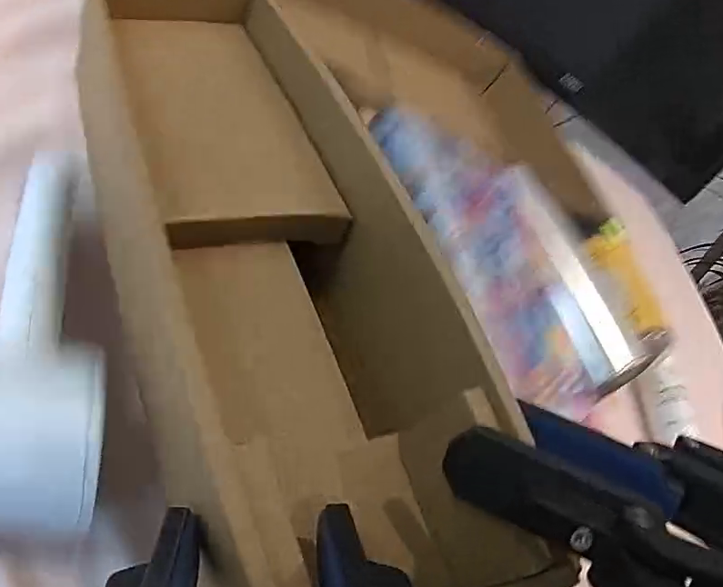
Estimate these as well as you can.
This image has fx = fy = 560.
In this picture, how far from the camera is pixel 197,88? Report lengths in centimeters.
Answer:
22.2 cm
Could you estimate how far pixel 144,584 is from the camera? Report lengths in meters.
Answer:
0.081 m
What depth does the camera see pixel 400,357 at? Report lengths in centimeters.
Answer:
18.3 cm
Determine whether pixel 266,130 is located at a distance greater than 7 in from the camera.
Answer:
yep
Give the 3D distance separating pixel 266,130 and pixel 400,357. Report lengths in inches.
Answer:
4.2 in
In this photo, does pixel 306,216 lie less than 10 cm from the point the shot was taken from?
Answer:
nope
